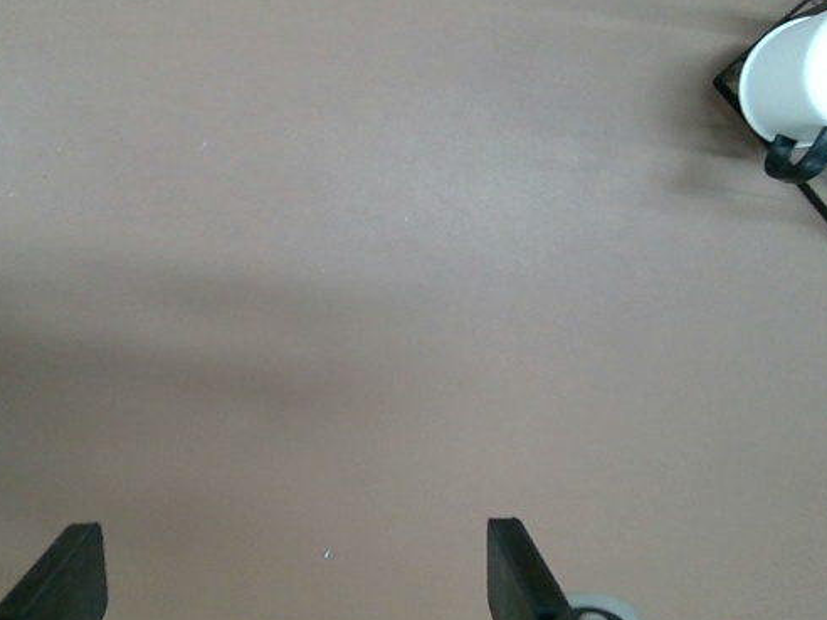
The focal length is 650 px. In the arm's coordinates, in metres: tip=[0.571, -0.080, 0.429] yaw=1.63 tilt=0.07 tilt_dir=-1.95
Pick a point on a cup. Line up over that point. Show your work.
Cup: at (805, 89)
Going straight down, the gripper lands at: (356, 317)
Offset right in the picture: about 0.298 m
Offset up in the picture: about 0.166 m
Picture right, in the arm's axes = (cos(yaw), sin(yaw)) = (cos(1.63), sin(1.63)) = (-0.059, 0.998)
Picture up, in the arm's axes = (-sin(yaw), cos(yaw)) = (-0.998, -0.059)
Move = offset right * picture right + offset up * picture up = 0.298 * (-0.059, 0.998) + 0.166 * (-0.998, -0.059) = (-0.183, 0.288) m
Goal = tip + move = (0.571, -0.080) + (-0.183, 0.288) = (0.388, 0.208) m
Length of the move = sqrt((-0.183)^2 + 0.288^2) = 0.341 m
Lined up before the move (within 0.02 m)? 0.341 >= 0.02, so no
